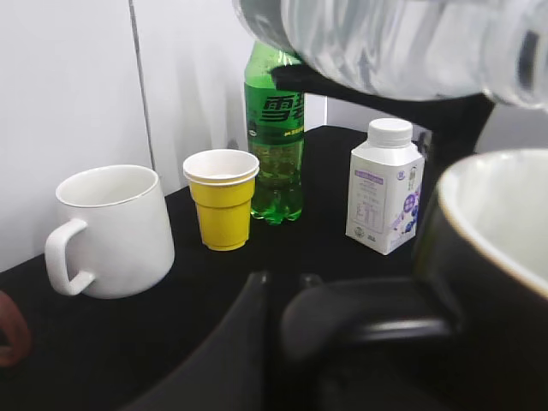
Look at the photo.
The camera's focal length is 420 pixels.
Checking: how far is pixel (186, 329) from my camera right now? 32.2 cm
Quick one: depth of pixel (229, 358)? 7.9 cm
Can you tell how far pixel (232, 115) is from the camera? 61.6 cm
